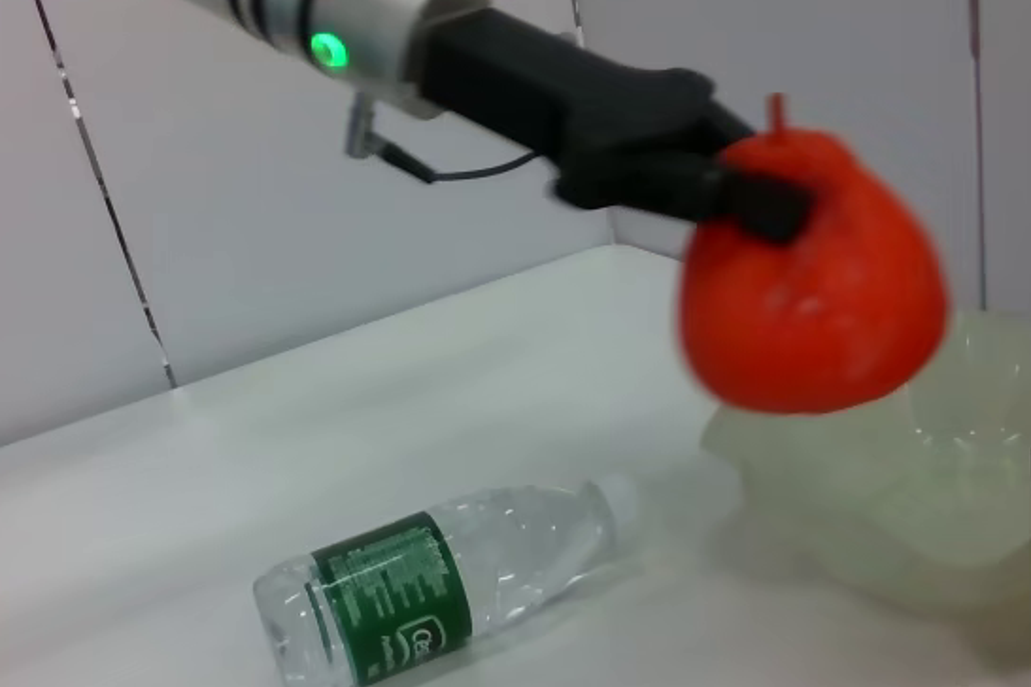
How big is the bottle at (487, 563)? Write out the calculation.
Actual span: about 17.4 cm
Edges: (273, 643), (636, 509)
Span in the image = sqrt((636 - 273)^2 + (643 - 509)^2) = 387 px
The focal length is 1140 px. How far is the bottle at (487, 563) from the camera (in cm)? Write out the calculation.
Depth = focal length * actual span / span in the image = 1140 * 17.4 / 387 = 51.3 cm
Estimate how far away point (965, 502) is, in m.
0.527
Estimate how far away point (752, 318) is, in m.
0.393
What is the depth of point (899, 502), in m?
0.540
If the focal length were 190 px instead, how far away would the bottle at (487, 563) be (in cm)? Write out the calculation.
Depth = focal length * actual span / span in the image = 190 * 17.4 / 387 = 8.5 cm
